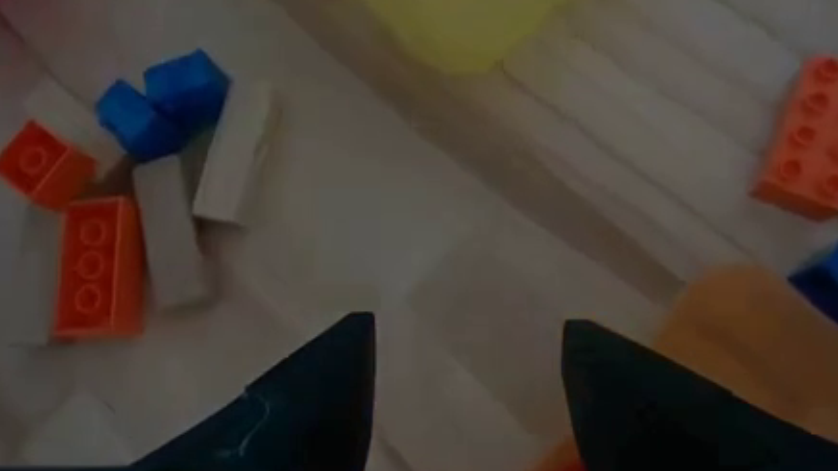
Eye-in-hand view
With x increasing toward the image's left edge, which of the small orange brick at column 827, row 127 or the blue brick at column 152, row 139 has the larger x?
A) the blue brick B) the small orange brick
A) the blue brick

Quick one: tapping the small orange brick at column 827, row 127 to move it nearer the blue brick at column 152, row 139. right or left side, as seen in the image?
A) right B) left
A) right

